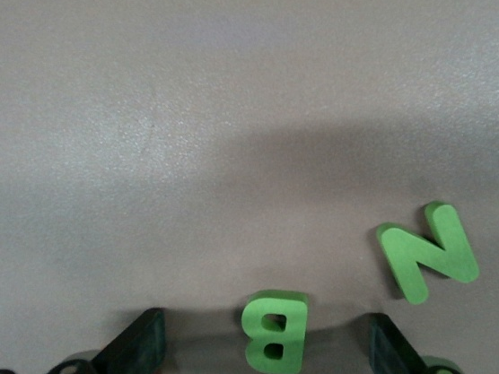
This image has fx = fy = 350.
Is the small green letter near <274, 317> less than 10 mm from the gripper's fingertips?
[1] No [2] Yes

[1]

